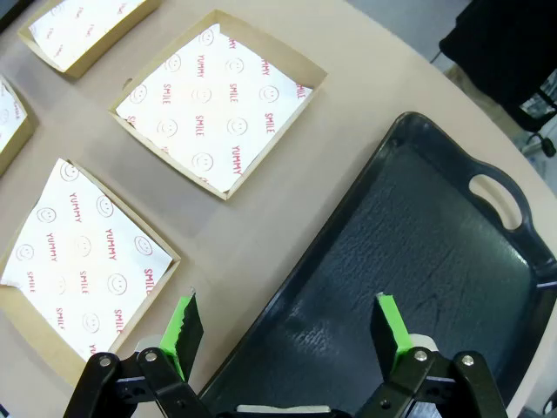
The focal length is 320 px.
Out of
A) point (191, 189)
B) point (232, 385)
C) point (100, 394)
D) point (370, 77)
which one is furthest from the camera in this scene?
point (370, 77)

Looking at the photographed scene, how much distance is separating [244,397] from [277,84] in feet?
0.89

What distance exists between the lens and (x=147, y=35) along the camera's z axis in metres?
0.27

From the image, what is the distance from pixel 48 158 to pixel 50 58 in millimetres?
127

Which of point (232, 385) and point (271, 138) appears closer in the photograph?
point (232, 385)

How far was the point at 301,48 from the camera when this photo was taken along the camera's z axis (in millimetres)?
290

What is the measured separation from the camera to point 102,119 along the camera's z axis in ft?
0.83

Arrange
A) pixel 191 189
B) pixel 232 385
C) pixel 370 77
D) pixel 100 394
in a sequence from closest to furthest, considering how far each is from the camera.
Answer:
pixel 100 394, pixel 232 385, pixel 191 189, pixel 370 77

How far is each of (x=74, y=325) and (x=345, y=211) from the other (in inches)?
9.89

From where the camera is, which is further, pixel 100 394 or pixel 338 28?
pixel 338 28

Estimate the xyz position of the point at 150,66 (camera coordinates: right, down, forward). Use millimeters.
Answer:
(-111, -130, 237)

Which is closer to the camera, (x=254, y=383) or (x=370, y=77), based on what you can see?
(x=254, y=383)

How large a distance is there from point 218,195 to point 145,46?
0.18m

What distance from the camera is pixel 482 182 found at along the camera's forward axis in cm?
28.8

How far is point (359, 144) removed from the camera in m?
0.28

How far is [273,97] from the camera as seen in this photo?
0.27 m

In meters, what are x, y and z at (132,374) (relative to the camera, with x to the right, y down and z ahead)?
(-0.047, 0.051, 0.085)

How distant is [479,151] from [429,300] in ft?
0.58

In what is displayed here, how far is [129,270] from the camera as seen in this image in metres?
0.24

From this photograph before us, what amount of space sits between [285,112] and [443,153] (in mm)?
156

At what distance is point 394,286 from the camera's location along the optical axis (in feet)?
0.84

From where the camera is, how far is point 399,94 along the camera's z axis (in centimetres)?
29.6

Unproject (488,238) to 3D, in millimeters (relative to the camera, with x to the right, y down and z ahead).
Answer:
(218, 22, 278)
